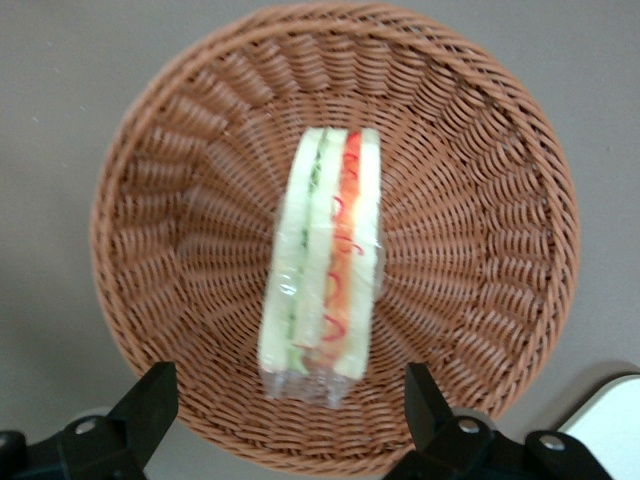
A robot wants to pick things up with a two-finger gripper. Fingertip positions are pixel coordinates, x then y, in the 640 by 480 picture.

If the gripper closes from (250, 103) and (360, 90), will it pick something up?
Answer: No

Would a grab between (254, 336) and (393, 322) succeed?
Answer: Yes

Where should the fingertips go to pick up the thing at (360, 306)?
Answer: [[248, 322], [397, 321]]

